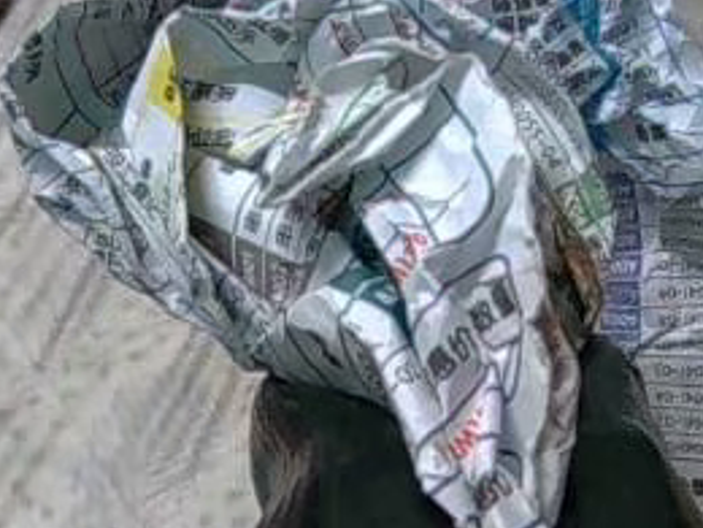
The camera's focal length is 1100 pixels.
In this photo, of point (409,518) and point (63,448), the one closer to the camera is point (409,518).
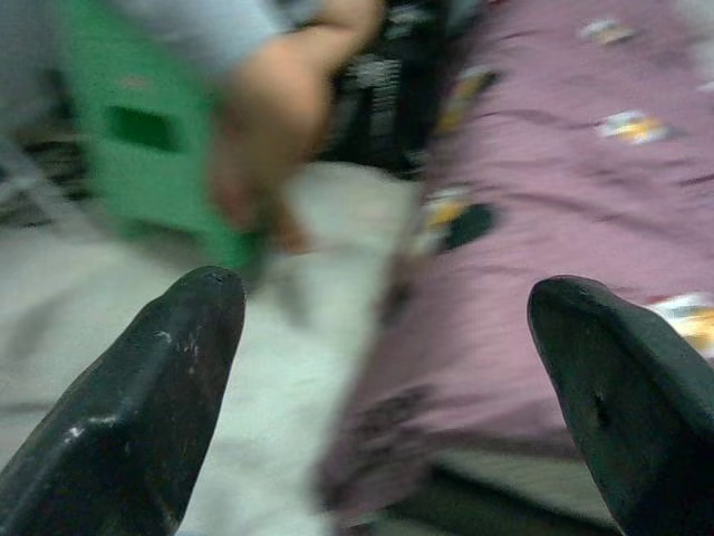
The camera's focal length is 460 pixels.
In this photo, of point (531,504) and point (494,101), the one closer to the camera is point (531,504).
